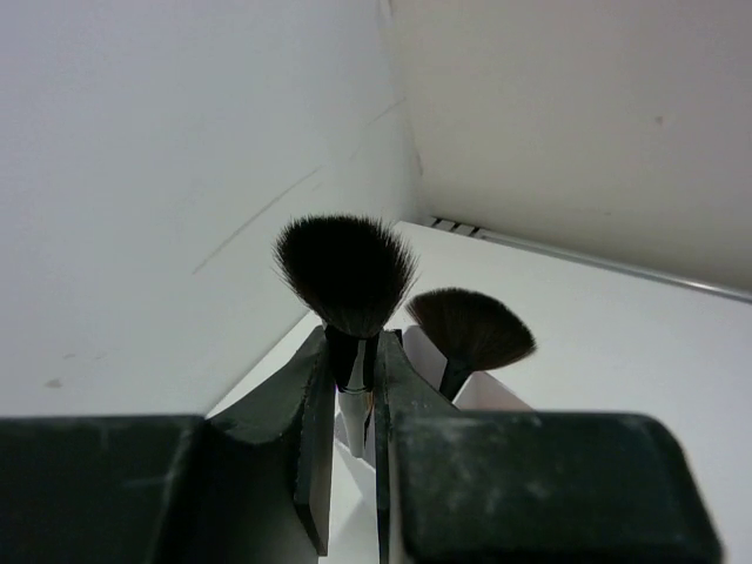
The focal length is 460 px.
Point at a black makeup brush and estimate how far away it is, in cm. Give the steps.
Pixel: (474, 329)
Endpoints: (442, 289), (489, 369)
Apparent span = √((489 − 442)² + (369 − 289)²) = 93 px
Real span ≈ 5.9 cm
Depth = focal length × real span / apparent span = 460 × 5.9 / 93 = 29.2 cm
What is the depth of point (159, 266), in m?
0.378
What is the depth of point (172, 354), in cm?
41.0
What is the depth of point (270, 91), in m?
0.420
